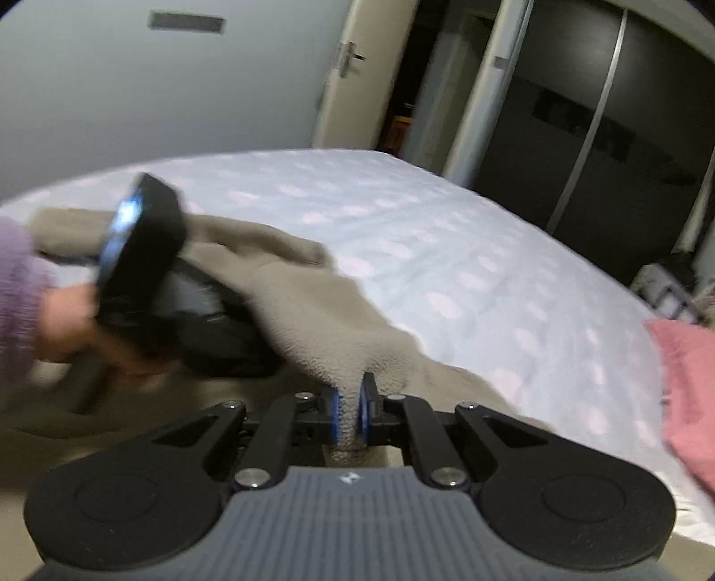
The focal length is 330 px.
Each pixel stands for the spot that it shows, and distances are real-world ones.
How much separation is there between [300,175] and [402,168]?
0.62 m

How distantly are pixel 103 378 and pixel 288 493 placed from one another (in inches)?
8.06

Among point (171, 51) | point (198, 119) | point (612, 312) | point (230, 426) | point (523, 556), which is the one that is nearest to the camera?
point (523, 556)

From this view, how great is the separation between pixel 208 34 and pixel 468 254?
1640 millimetres

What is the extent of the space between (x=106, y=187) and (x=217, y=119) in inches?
46.30

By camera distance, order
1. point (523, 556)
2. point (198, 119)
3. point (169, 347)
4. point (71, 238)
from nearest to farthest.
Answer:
point (523, 556) → point (169, 347) → point (71, 238) → point (198, 119)

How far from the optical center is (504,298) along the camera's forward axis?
0.67 metres

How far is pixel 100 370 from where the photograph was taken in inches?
6.98

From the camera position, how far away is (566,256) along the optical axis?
3.643ft

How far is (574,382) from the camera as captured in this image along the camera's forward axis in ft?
1.63

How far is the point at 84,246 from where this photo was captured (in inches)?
15.68

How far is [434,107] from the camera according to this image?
10.152 feet

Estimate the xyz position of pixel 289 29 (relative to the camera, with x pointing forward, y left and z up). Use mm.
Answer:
(1433, 360, 1571)

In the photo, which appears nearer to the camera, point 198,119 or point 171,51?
point 171,51

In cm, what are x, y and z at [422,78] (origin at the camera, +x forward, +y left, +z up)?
(308.8, -78.3, 249.9)

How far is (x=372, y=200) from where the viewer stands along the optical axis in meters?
0.92

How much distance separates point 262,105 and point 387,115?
2.21m

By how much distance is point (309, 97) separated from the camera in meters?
1.86

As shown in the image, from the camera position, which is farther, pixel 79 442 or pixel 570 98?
pixel 570 98

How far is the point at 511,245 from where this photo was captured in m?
0.97

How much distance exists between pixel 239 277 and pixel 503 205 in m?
2.23

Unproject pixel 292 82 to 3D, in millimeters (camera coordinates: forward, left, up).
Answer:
(1707, 359, 1338)
